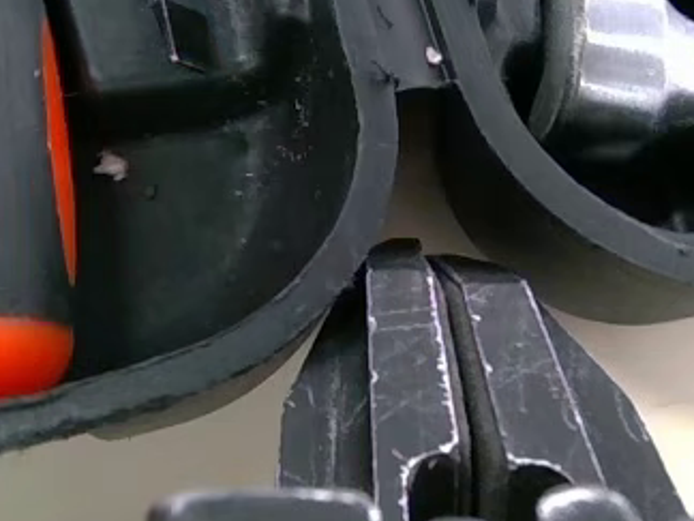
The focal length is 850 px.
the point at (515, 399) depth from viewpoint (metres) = 0.067
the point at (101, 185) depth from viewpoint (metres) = 0.103
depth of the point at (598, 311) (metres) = 0.112
